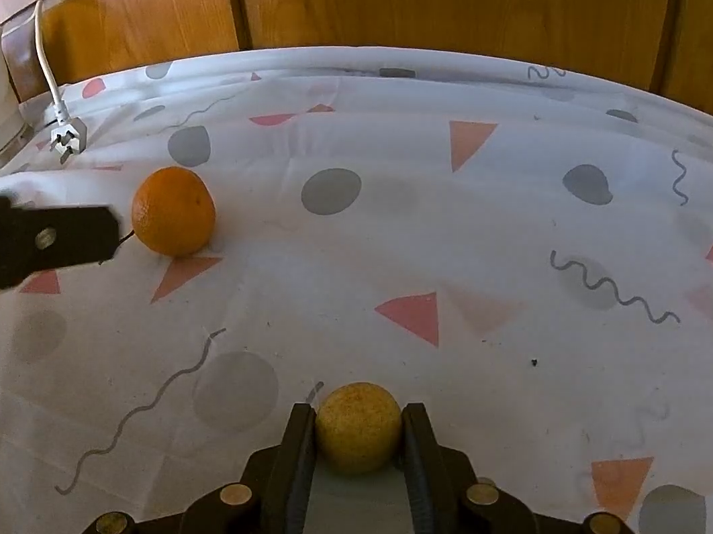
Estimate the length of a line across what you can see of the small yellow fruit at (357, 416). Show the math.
True size ≈ 2.5 cm
Edges: (354, 383), (363, 472)
Size in the image = √((363 − 354)² + (472 − 383)²) = 89 px
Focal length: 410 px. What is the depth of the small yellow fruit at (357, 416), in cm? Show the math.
Depth = focal length × true size ÷ size in the image = 410 × 2.5 ÷ 89 = 11.5 cm
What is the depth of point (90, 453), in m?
0.115
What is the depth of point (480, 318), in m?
0.149
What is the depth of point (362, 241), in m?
0.178
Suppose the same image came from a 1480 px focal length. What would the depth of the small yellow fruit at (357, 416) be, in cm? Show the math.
Depth = focal length × true size ÷ size in the image = 1480 × 2.5 ÷ 89 = 41.6 cm
